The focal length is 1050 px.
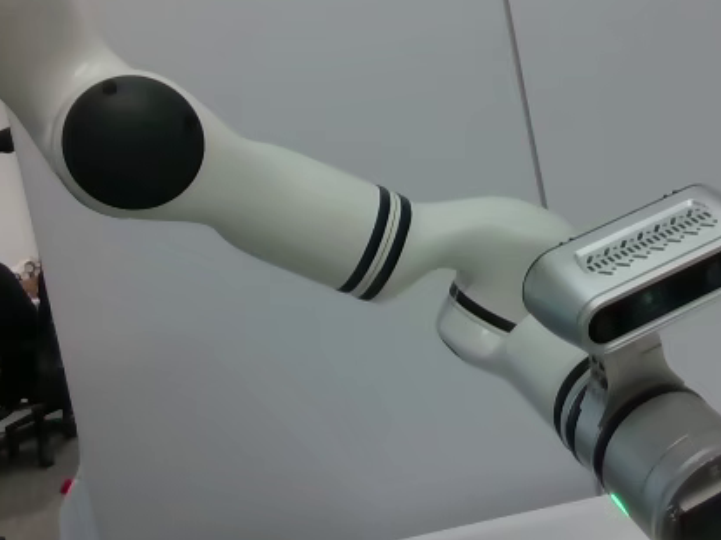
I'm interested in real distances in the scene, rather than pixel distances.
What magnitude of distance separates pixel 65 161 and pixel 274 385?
398 mm

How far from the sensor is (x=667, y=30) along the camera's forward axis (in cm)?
80.8

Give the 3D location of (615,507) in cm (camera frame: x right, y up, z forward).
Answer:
(19.1, -17.8, 78.7)

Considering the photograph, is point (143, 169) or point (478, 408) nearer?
point (143, 169)

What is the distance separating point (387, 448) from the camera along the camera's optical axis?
32.98 inches

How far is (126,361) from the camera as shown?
0.830m

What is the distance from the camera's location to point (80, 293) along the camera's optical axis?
0.825 meters

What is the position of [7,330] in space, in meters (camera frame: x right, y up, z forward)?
(-1.332, -0.224, 4.187)

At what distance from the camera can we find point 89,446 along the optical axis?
0.841 metres

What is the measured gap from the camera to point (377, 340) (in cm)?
82.8

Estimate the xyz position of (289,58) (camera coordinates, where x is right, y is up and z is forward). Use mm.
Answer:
(-54, 162, 807)

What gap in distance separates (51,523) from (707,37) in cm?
308.8

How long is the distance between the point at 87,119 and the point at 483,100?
0.417 m

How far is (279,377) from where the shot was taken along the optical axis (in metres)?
0.831

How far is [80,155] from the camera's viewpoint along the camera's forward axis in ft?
1.511

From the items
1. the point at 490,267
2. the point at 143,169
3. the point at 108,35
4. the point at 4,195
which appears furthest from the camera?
the point at 4,195

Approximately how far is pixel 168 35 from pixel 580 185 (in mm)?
337

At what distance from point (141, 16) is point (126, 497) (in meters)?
0.367

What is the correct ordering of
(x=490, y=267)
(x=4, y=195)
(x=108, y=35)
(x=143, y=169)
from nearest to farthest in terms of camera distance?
(x=143, y=169)
(x=490, y=267)
(x=108, y=35)
(x=4, y=195)

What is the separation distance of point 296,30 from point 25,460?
3.930 meters

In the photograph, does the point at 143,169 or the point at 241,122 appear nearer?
the point at 143,169

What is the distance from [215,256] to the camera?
0.821 metres
